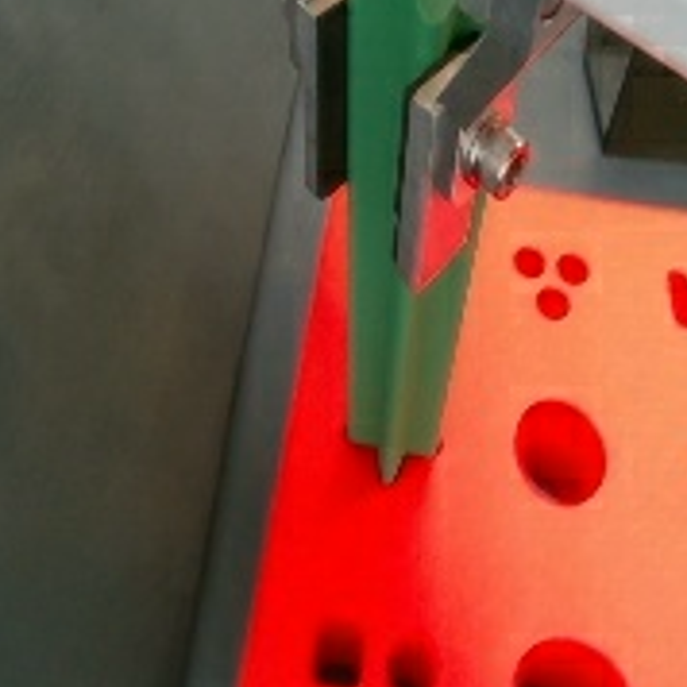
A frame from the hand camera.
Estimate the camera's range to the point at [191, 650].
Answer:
~9.7 in
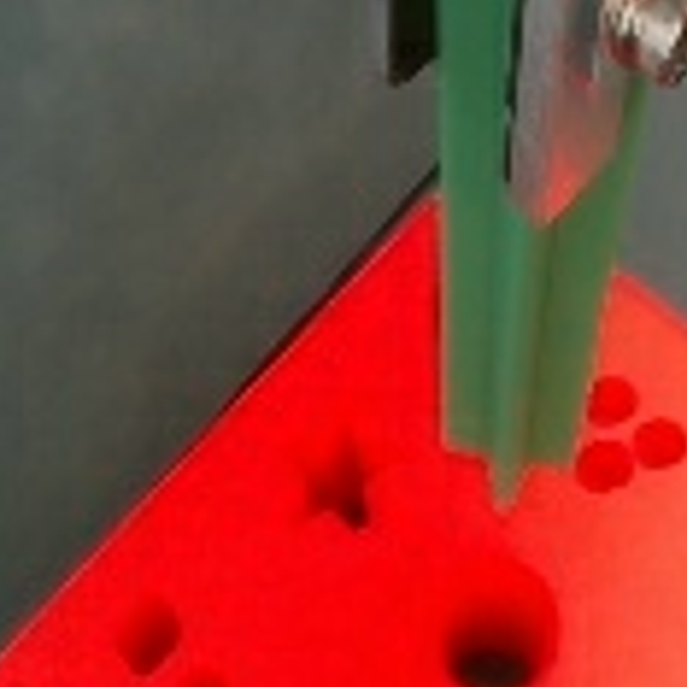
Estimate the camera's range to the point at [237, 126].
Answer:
~15.3 in
